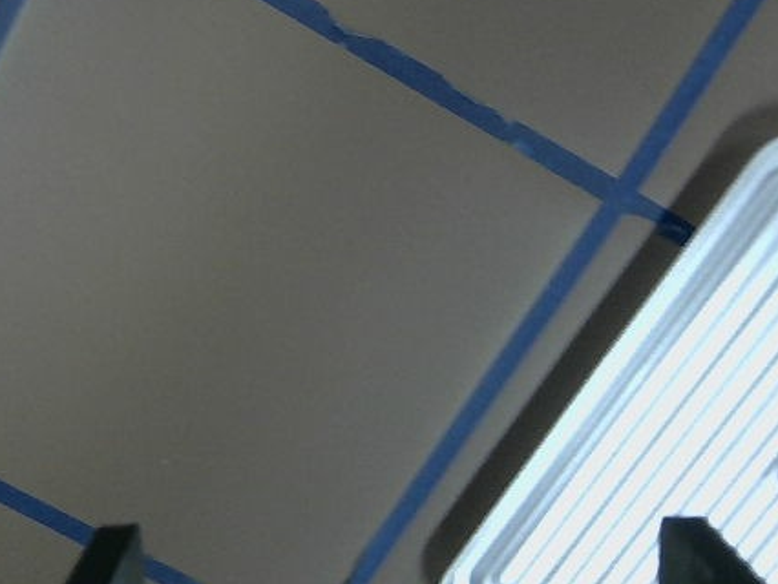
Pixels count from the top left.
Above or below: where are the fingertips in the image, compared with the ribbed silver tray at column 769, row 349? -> Below.
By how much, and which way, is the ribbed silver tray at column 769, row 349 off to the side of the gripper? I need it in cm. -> Right by 16.5 cm.
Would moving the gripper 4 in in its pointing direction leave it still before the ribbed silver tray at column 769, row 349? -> Yes.
